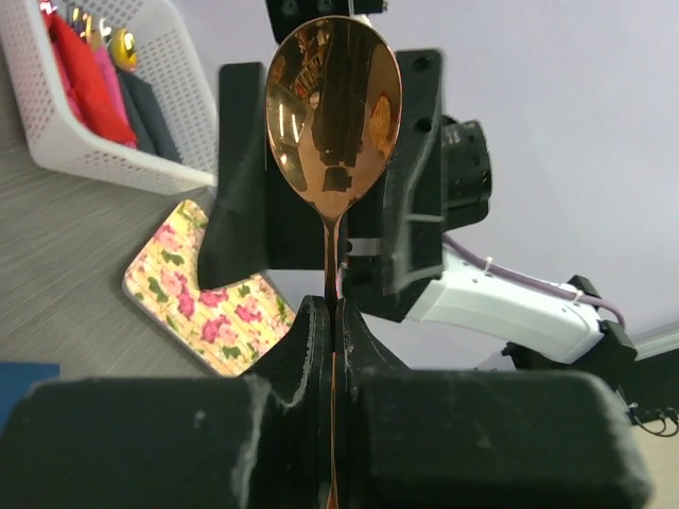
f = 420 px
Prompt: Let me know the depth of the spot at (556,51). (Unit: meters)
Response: Depth: 0.599 m.

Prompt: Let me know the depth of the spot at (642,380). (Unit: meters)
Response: Depth: 0.751 m.

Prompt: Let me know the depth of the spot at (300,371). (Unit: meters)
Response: Depth: 0.082 m.

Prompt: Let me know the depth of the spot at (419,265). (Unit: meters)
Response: Depth: 0.188 m.

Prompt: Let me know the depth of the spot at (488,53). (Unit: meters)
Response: Depth: 0.613 m.

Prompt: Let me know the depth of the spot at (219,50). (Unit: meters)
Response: Depth: 0.674 m.

